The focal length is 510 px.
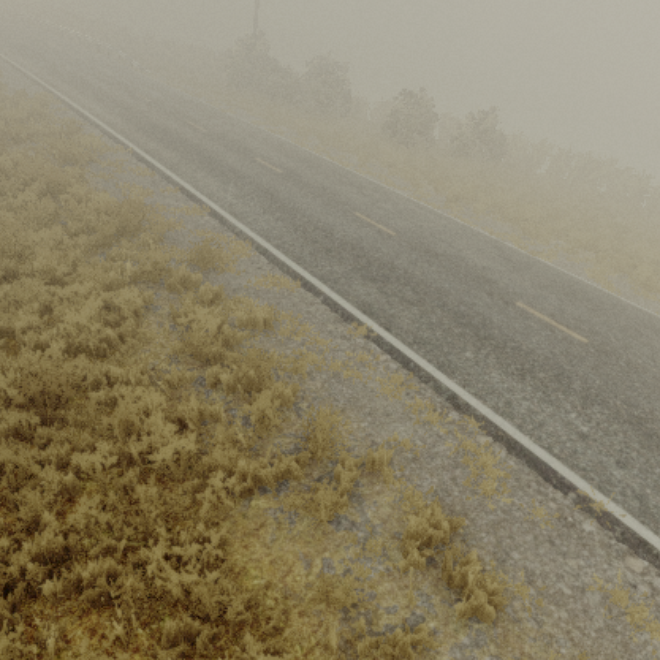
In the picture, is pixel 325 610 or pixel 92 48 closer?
pixel 325 610

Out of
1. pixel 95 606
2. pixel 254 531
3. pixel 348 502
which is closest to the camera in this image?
pixel 95 606

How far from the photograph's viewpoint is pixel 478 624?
4.71m

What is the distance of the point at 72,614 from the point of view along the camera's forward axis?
4.62 meters

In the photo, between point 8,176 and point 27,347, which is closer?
point 27,347

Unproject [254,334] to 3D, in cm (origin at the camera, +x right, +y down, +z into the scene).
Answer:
(-126, 9, 877)

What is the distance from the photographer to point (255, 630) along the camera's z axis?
465 cm

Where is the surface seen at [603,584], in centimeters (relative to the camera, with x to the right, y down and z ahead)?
(301, 279, 523)

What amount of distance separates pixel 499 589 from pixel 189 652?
2.96 metres

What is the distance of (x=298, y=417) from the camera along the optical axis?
7.05 m

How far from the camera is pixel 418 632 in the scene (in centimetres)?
452

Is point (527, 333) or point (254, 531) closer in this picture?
point (254, 531)

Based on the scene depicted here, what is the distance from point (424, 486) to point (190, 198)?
36.2 feet

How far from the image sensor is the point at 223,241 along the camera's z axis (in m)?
12.0

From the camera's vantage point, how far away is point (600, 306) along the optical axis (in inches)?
454

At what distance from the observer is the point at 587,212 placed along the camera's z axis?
19741 millimetres

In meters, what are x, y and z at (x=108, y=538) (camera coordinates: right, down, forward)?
(-2.14, 2.05, 5.07)

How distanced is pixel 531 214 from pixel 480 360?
10.7 m

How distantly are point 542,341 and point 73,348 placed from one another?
804 cm

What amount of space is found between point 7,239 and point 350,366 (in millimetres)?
6959

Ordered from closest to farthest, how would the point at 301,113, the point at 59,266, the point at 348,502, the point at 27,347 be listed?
the point at 348,502
the point at 27,347
the point at 59,266
the point at 301,113

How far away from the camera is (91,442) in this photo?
6.15 metres
